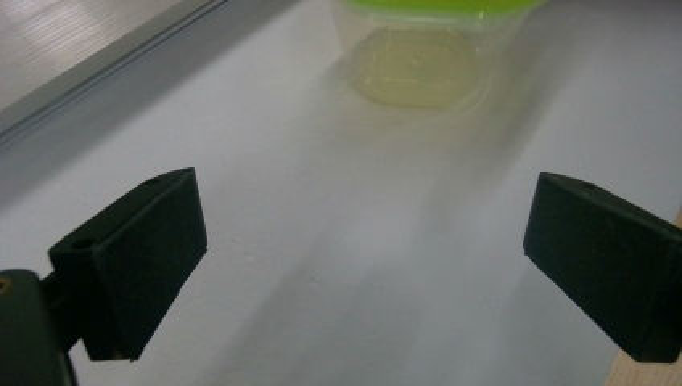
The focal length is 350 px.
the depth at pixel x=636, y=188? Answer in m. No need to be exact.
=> 0.15 m
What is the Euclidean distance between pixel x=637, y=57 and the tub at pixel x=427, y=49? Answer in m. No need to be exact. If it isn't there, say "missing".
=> 0.11 m
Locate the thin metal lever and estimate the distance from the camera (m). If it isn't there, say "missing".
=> missing
